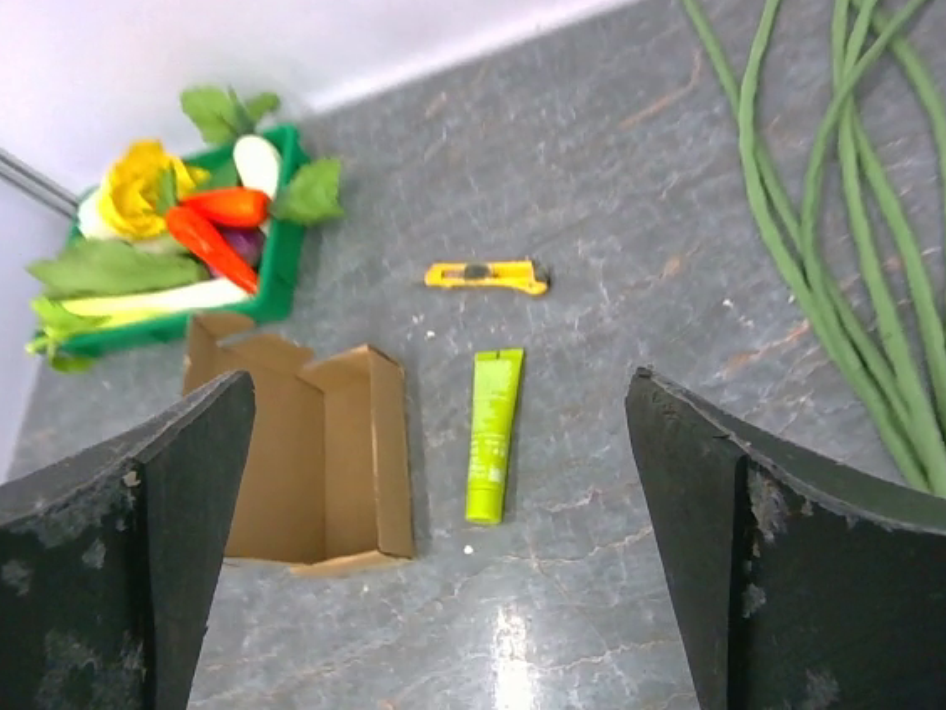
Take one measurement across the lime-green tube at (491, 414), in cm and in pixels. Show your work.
True span ≈ 15.0 cm
Opposite edges: (477, 523), (500, 352)
Apparent span = √((500 − 477)² + (523 − 352)²) = 173 px
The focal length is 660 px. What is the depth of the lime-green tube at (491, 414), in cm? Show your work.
Depth = focal length × true span / apparent span = 660 × 15.0 / 173 = 57.2 cm
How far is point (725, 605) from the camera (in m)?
0.10
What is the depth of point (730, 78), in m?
0.61
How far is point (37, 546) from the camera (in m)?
0.07
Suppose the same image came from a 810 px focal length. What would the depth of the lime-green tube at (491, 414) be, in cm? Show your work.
Depth = focal length × true span / apparent span = 810 × 15.0 / 173 = 70.2 cm
